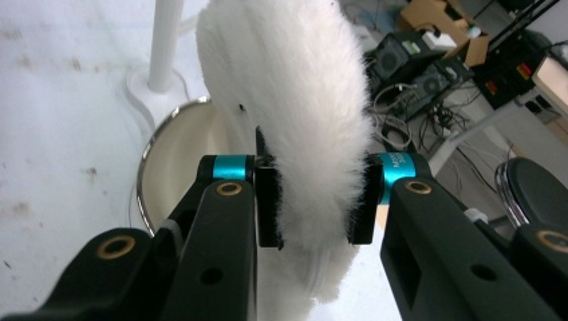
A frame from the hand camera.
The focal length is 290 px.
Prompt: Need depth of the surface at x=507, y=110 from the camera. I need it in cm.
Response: 140.0 cm

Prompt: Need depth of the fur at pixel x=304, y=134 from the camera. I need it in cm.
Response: 8.5 cm

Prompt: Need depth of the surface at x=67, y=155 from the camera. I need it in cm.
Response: 23.9 cm

